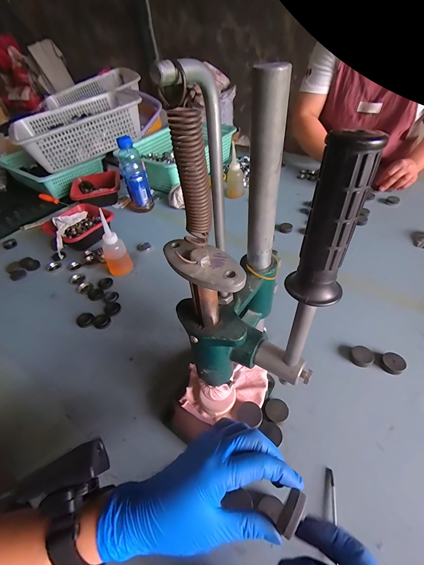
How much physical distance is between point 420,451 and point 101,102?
1.342 metres

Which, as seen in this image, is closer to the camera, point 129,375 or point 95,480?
point 95,480

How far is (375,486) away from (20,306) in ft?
2.368

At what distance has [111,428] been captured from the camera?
386 millimetres

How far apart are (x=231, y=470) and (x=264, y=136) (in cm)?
26.9

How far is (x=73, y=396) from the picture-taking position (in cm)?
43.4

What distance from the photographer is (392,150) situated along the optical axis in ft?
2.969

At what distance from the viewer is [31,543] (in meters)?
0.217

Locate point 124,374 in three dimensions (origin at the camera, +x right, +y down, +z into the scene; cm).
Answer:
(-15.2, 15.9, 45.3)

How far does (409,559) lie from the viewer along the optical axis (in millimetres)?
274

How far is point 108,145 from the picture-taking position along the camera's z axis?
90.1 centimetres

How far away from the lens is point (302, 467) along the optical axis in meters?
0.329

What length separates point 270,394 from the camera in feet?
1.296

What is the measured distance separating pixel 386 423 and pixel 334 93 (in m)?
0.960

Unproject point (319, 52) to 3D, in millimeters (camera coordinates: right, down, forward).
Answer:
(339, -730, 825)

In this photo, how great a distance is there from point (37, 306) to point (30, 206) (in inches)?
20.54

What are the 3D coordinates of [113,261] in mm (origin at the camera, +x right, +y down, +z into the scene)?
(-228, -49, 604)

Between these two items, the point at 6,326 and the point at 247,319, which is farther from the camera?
the point at 6,326

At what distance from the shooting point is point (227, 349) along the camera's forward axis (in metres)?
0.261

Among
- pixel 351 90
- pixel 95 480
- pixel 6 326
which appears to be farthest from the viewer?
pixel 351 90

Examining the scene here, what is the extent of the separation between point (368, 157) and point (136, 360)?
1.478 ft

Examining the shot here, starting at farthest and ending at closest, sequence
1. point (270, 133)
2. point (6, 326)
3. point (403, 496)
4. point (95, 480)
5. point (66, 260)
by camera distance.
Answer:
1. point (66, 260)
2. point (6, 326)
3. point (403, 496)
4. point (95, 480)
5. point (270, 133)
